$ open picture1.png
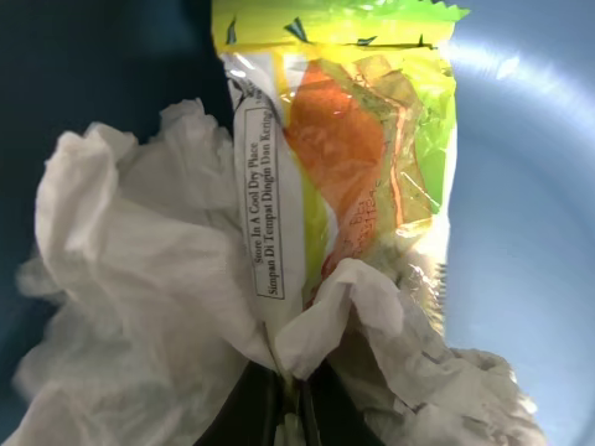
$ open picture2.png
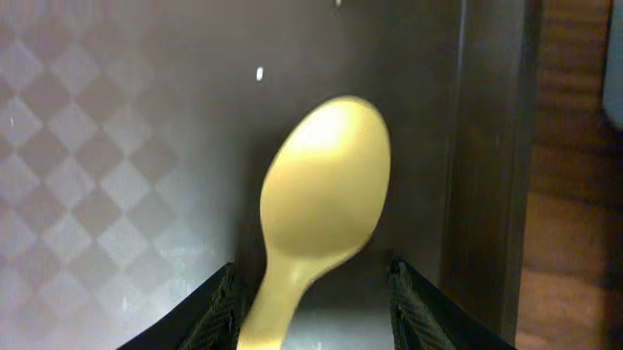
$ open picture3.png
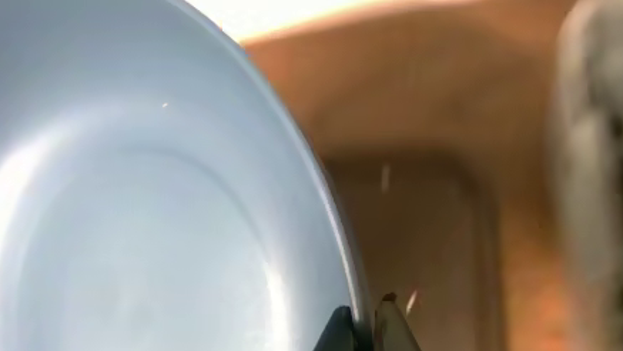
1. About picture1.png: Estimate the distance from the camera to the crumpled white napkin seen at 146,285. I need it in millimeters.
89
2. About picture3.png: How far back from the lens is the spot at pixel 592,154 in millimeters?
175
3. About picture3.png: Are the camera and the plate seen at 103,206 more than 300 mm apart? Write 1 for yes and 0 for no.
0
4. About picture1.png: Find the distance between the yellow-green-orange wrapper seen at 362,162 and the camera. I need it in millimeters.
87
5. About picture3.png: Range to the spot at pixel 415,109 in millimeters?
333
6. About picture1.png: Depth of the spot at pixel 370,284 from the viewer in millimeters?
76
